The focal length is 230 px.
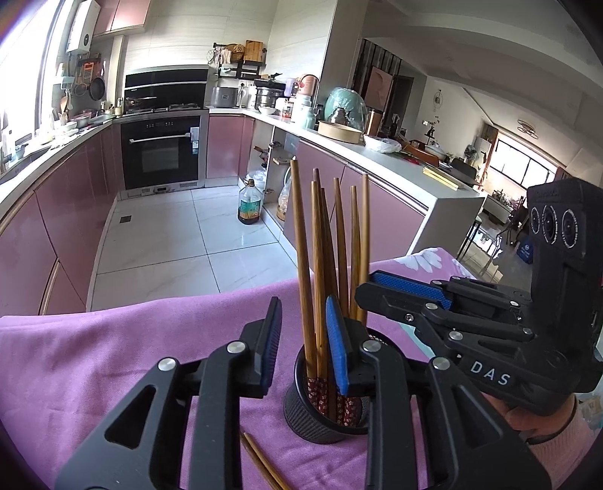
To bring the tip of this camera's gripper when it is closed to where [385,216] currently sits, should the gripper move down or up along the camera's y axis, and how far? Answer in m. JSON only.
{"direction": "up", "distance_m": 0.127}

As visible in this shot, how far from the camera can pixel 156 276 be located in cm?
115.7

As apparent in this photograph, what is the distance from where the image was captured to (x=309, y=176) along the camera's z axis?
3.754ft

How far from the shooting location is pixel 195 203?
1.863m

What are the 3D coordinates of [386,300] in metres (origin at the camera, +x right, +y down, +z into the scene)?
(0.049, 0.033, 0.127)

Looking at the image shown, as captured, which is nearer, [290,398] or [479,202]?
[290,398]

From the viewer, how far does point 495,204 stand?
10.570ft

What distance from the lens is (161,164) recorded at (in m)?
1.739

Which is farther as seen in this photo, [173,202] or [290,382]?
[173,202]

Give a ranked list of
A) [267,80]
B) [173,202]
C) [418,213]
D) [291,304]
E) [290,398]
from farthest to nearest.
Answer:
1. [173,202]
2. [267,80]
3. [418,213]
4. [291,304]
5. [290,398]

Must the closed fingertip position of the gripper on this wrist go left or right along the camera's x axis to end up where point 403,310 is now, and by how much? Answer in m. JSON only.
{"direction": "right", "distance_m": 0.056}

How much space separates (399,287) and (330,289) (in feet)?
0.153

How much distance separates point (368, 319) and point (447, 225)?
0.637 meters

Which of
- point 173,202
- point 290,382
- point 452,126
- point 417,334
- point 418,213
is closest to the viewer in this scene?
point 417,334

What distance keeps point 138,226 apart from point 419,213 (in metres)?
1.823

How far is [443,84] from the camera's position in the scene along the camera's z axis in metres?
3.238

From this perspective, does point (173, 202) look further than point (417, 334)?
Yes

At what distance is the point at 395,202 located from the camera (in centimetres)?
72.8

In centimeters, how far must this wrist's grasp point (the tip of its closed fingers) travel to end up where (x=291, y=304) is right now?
16.5

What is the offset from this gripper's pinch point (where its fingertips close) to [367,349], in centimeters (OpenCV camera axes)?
(2.4, 0.5, -5.3)

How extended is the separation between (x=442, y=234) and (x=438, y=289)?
0.745 meters

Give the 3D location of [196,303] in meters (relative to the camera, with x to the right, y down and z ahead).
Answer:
(-0.128, 0.073, 0.251)

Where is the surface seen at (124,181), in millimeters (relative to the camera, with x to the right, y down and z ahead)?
(-1635, -565, 1606)

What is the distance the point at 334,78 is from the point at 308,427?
187.8 cm

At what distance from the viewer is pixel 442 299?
0.127 meters

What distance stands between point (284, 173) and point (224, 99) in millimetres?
1021

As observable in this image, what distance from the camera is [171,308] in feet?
0.772
